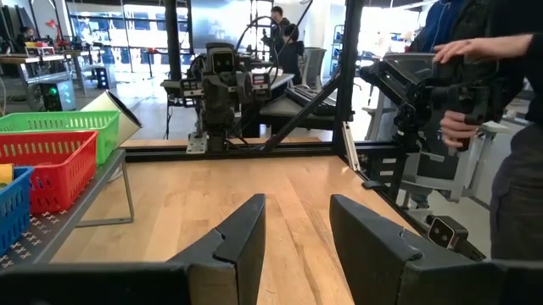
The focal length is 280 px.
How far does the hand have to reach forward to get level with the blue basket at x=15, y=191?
10.7 cm.
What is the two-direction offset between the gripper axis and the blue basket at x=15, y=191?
Left: 22.7 cm, down: 5.2 cm.
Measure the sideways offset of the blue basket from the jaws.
Left: 22.7 cm.
